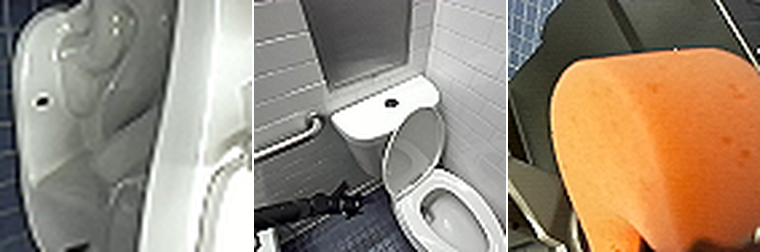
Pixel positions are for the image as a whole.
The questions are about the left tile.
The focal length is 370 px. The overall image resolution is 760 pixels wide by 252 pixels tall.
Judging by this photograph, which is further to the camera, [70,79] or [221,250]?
[70,79]

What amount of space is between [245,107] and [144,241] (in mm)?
141

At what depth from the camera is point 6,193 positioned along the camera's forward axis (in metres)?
0.64

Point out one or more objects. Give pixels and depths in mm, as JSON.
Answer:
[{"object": "toilet", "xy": [103, 30], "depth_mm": 534}]

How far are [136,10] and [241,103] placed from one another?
0.23 metres

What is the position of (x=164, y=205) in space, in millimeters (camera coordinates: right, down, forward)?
(31, 64, 295)

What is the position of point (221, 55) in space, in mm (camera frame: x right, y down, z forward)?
(76, -56, 286)

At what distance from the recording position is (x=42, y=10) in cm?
65.2

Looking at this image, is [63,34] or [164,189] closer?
[164,189]

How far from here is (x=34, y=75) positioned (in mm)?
626

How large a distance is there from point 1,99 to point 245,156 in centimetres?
45.4

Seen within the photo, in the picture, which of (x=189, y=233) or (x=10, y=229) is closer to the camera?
(x=189, y=233)

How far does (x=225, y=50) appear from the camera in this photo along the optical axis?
0.943 ft

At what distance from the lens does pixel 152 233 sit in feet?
0.99

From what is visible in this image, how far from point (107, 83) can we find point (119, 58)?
0.207ft

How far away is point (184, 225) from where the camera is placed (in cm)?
28.7

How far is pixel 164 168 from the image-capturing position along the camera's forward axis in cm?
29.6

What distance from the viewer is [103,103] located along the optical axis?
0.56 meters
